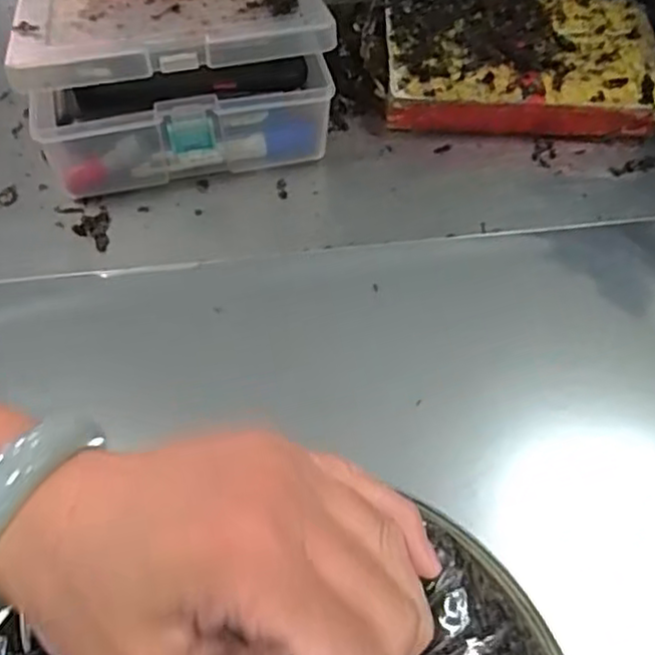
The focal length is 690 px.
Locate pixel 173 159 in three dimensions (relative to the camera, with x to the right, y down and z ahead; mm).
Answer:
(-100, -109, 441)

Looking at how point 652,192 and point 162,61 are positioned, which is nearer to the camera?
point 162,61

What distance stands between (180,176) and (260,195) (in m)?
0.055

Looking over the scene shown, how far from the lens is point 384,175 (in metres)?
0.455

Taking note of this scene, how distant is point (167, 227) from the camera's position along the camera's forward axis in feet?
1.433

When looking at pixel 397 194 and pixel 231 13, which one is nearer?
pixel 231 13

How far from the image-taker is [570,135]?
46.4 cm

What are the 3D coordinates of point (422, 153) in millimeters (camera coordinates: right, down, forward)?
(65, -119, 464)

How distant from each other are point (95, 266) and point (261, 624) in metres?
0.287

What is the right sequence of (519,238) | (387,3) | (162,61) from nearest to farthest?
(162,61) < (519,238) < (387,3)

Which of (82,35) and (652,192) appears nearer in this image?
(82,35)

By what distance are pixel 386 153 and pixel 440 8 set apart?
118 millimetres

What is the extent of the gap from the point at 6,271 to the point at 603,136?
1.308 ft

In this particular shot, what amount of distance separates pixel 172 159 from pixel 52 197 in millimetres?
83

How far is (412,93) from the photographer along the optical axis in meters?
0.444

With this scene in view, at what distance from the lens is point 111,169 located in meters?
0.435

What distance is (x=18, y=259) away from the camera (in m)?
0.419

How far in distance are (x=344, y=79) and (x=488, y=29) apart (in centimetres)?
10.5

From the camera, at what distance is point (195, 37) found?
0.372 m

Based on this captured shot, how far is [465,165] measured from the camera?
460mm

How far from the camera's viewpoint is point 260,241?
0.429 meters

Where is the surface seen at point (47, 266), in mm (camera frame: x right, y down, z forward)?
(-169, -37, 415)

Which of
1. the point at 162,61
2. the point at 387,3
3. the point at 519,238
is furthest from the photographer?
the point at 387,3
